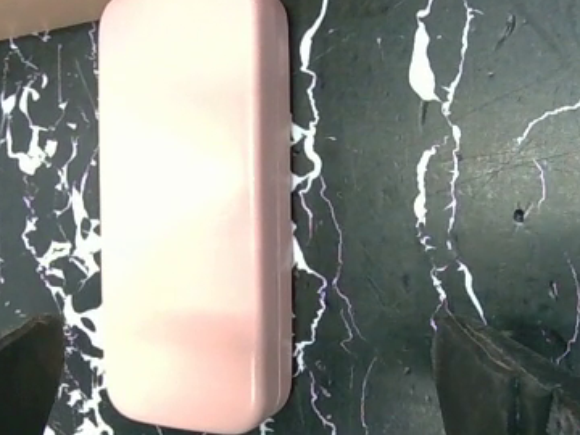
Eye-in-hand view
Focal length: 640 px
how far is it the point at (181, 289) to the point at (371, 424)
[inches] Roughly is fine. 3 inches
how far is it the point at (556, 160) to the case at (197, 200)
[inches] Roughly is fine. 5 inches
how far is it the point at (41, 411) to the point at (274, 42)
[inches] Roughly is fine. 6 inches
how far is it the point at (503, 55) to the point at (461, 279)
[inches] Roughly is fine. 3 inches
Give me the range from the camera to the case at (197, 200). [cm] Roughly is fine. 22 centimeters
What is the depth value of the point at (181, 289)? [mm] 224 millimeters
